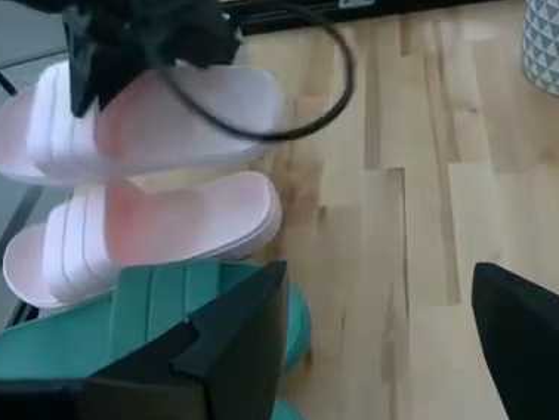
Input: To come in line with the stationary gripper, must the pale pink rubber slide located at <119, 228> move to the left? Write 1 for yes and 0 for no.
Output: 0
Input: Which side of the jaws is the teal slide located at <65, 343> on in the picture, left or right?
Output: left
